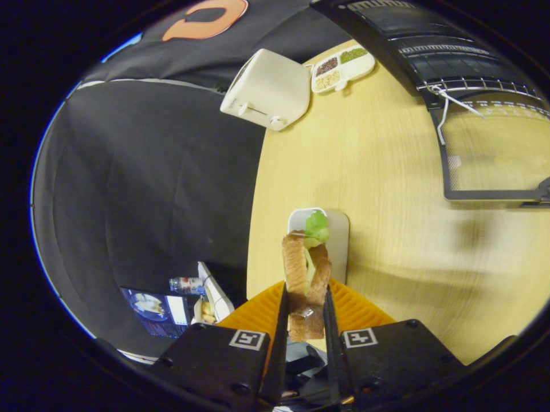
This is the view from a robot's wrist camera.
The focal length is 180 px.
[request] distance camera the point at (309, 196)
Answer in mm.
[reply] 301 millimeters or so.
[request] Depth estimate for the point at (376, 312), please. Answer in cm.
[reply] Close to 7.6 centimeters.
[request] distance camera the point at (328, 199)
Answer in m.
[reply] 0.264 meters or so.
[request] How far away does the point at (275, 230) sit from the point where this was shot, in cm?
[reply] I'd say 37.2 centimeters.
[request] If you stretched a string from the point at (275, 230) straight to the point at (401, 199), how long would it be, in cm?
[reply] That's roughly 25.5 centimeters.
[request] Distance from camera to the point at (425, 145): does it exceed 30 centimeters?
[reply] no
